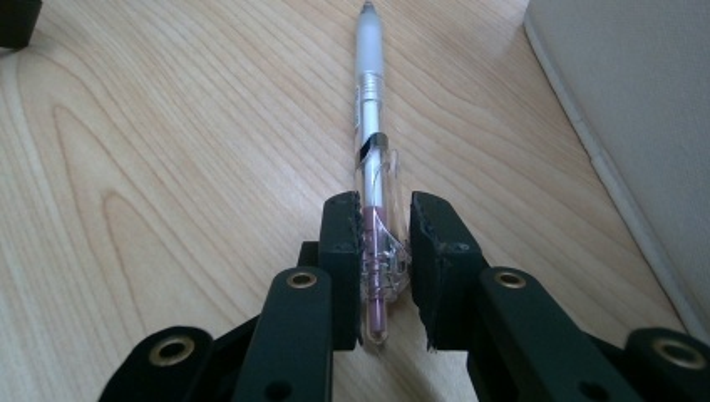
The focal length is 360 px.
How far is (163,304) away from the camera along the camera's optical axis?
0.337 ft

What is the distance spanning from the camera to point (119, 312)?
101mm

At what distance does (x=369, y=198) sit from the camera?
98mm

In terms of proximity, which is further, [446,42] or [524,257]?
[446,42]

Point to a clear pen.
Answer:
[372,126]

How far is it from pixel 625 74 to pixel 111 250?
0.169 m

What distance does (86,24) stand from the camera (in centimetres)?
16.3

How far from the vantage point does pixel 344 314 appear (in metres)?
0.078

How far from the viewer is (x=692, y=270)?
0.100 m

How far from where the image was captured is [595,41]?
12.4cm

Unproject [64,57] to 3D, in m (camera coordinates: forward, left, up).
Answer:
(0.151, 0.121, 0.060)

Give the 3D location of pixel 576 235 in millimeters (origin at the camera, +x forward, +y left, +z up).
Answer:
(119, -74, -11)

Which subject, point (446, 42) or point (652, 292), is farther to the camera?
point (446, 42)

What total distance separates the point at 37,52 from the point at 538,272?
21.2 centimetres

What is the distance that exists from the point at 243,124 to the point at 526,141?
10.8 centimetres

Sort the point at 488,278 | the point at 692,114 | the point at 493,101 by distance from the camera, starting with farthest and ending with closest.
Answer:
1. the point at 493,101
2. the point at 692,114
3. the point at 488,278

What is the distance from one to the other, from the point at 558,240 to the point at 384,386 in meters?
0.072

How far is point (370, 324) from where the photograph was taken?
0.091m
